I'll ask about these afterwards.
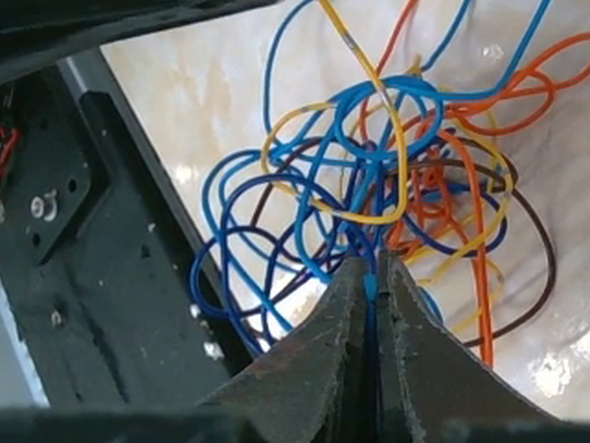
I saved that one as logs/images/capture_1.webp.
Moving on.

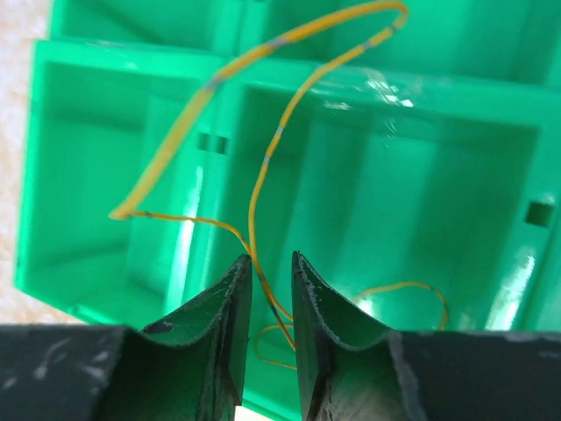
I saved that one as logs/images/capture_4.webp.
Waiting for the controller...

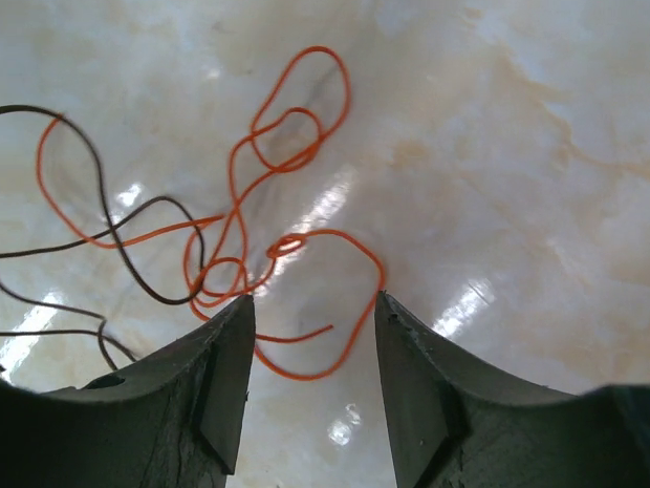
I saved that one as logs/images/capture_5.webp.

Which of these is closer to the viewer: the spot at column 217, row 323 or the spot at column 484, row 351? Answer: the spot at column 217, row 323
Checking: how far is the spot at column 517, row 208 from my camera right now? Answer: 163 mm
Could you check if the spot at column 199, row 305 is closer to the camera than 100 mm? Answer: no
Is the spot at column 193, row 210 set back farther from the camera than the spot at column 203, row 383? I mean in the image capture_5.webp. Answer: yes
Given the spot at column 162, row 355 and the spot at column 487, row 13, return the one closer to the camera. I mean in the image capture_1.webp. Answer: the spot at column 487, row 13
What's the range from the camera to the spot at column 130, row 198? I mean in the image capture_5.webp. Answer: 183 mm
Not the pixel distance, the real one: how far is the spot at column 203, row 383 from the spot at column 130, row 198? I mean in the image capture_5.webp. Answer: 129 mm
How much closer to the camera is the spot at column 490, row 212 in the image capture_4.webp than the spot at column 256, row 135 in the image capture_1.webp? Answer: 146 mm
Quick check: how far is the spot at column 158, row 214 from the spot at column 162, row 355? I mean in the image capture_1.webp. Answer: 60 mm
